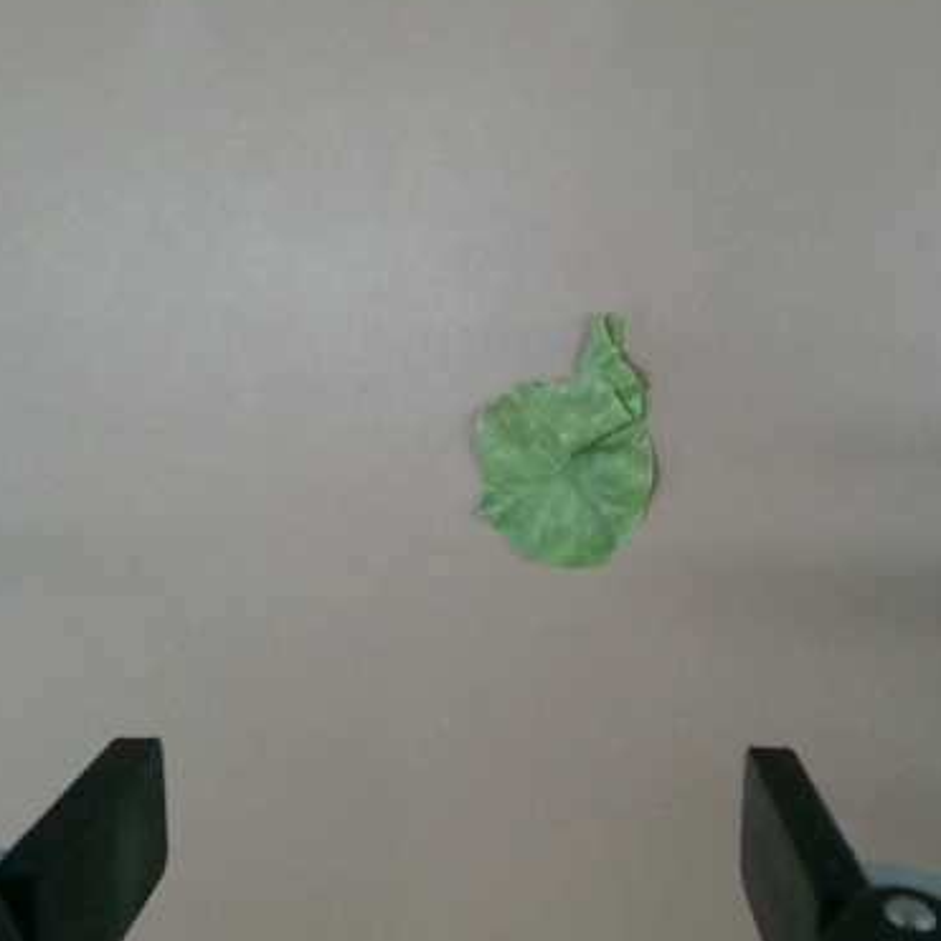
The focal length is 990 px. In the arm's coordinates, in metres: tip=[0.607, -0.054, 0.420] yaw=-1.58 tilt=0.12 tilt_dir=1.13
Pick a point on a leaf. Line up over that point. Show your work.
Leaf: at (569, 462)
Spot straight below the gripper: (576, 501)
Offset right in the picture ≈ -0.003 m
Offset up in the picture ≈ 0.023 m
Picture right, in the arm's axes = (cos(yaw), sin(yaw)) = (cos(-1.58), sin(-1.58)) = (-0.009, -1.000)
Picture up, in the arm's axes = (-sin(yaw), cos(yaw)) = (1.000, -0.009)
Move = offset right * picture right + offset up * picture up = -0.003 * (-0.009, -1.000) + 0.023 * (1.000, -0.009) = (0.023, 0.003) m
New position = tip + move = (0.607, -0.054) + (0.023, 0.003) = (0.630, -0.051) m
Length of the move = sqrt(0.023^2 + 0.003^2) = 0.023 m
Lined up already (within 0.02 m)? 0.023 >= 0.02, so no
